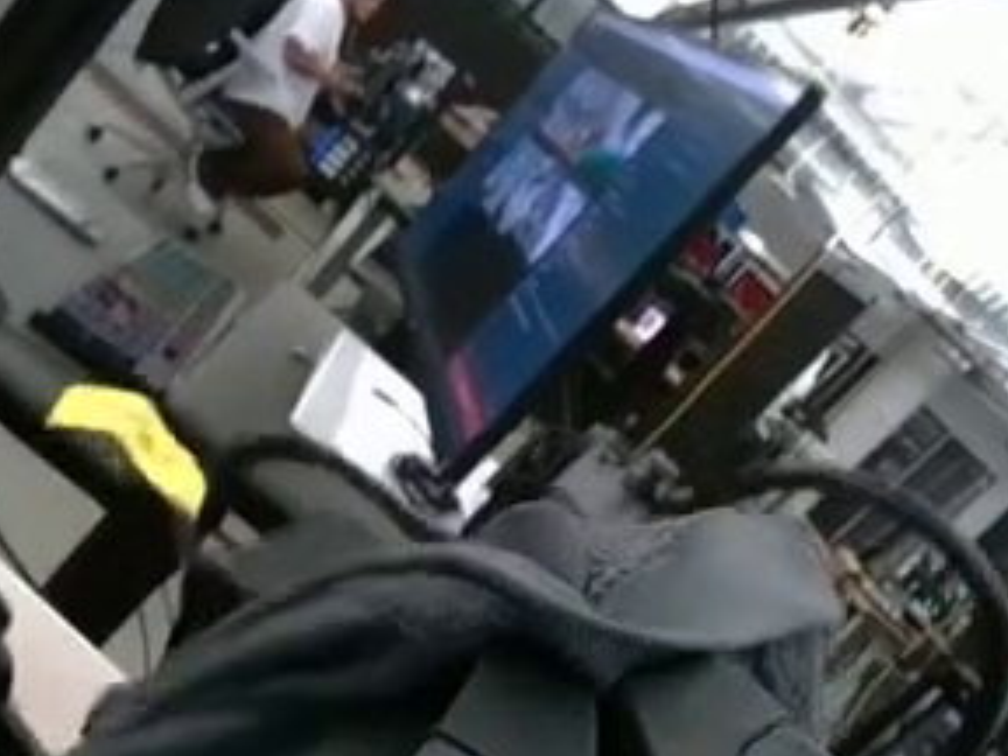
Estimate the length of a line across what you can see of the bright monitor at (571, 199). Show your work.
Actual span ≈ 40.7 cm
Opposite edges: (417, 359), (717, 50)
Span in pixels = √((717 − 417)² + (359 − 50)²) = 431 px
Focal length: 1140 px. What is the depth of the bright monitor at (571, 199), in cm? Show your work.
Depth = focal length × actual span / span in pixels = 1140 × 40.7 / 431 = 107.7 cm
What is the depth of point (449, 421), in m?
0.987
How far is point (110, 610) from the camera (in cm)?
106.9
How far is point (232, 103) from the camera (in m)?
4.347
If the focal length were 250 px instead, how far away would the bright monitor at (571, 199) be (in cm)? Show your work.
Depth = focal length × actual span / span in pixels = 250 × 40.7 / 431 = 23.6 cm
